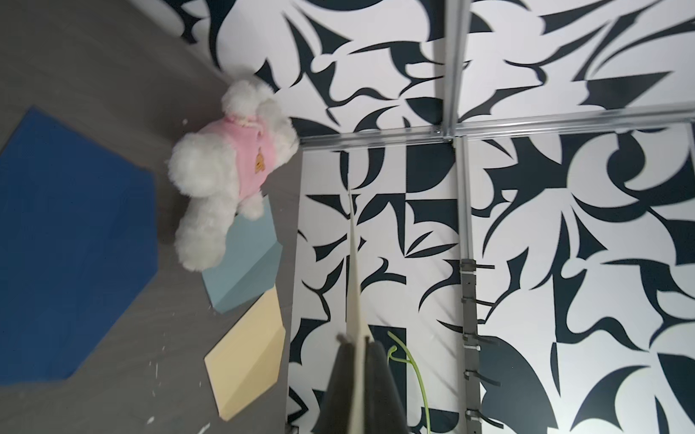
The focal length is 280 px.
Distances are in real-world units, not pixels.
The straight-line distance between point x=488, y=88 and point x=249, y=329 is 677 mm.
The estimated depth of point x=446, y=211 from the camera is 737 mm.
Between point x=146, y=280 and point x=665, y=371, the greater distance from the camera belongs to point x=665, y=371.
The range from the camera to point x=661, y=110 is 611 mm.
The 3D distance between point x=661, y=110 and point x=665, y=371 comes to 525 mm.
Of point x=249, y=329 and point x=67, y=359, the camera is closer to point x=67, y=359.
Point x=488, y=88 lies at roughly 575 mm from the camera.
